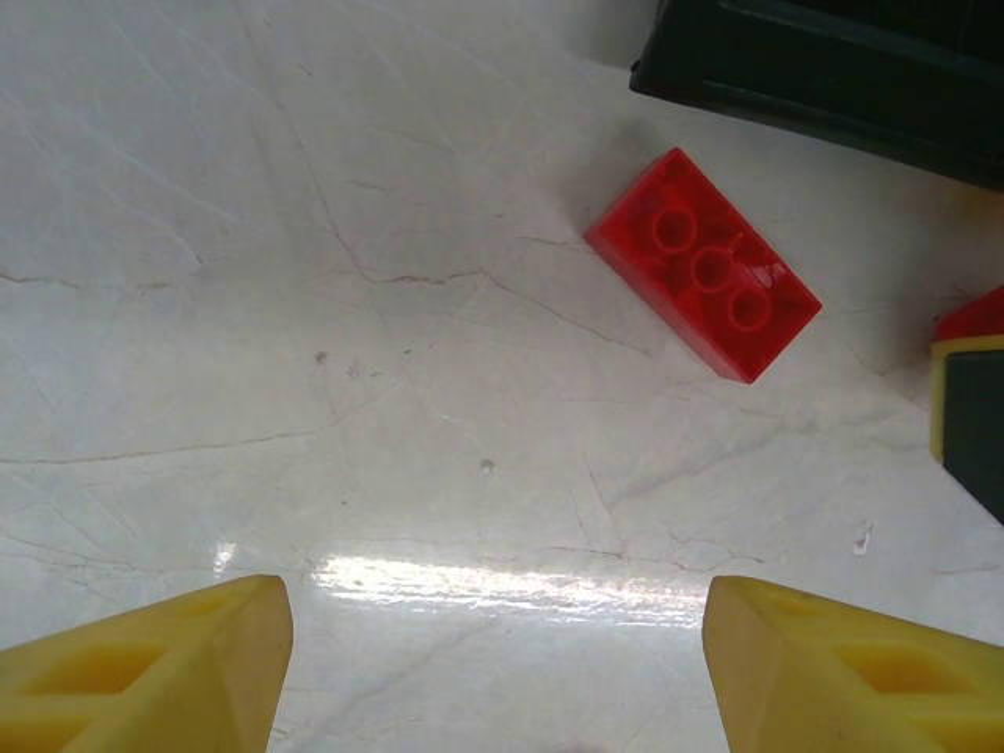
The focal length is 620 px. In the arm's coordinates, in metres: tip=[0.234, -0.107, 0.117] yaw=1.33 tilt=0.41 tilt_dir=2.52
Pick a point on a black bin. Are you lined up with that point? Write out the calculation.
Black bin: at (832, 71)
Going straight down, the gripper lands at: (444, 466)
Error right in the picture: about 0.095 m
Error up in the picture: about 0.107 m
Picture right, in the arm's axes = (cos(yaw), sin(yaw)) = (cos(1.33), sin(1.33)) = (0.238, 0.971)
Picture up, in the arm's axes = (-sin(yaw), cos(yaw)) = (-0.971, 0.238)
Move = error right * picture right + error up * picture up = 0.095 * (0.238, 0.971) + 0.107 * (-0.971, 0.238) = (-0.081, 0.118) m
Goal = tip + move = (0.234, -0.107) + (-0.081, 0.118) = (0.153, 0.011) m
Length of the move = sqrt((-0.081)^2 + 0.118^2) = 0.143 m
Lined up (within 0.02 m)? 0.143 >= 0.02, so no
